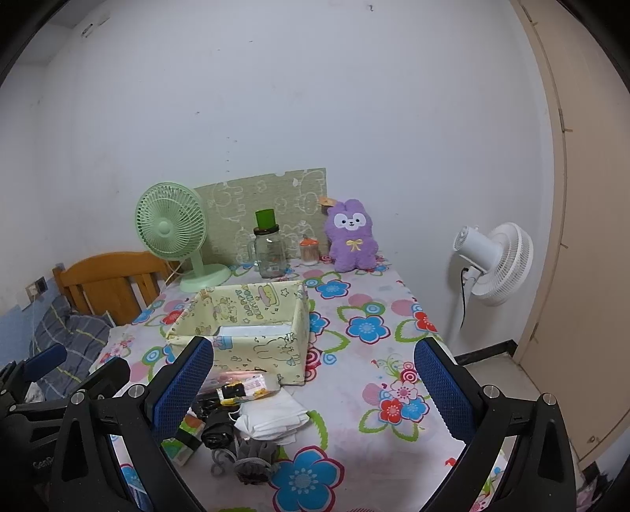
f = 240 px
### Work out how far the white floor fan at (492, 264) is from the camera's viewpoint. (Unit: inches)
23.9

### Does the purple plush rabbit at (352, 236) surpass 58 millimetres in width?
yes

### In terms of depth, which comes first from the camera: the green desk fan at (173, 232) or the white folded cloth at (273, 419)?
white folded cloth

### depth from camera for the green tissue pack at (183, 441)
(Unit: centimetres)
21.0

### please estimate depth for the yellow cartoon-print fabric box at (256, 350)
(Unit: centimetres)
29.3

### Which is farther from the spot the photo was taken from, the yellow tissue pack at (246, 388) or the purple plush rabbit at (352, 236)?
purple plush rabbit

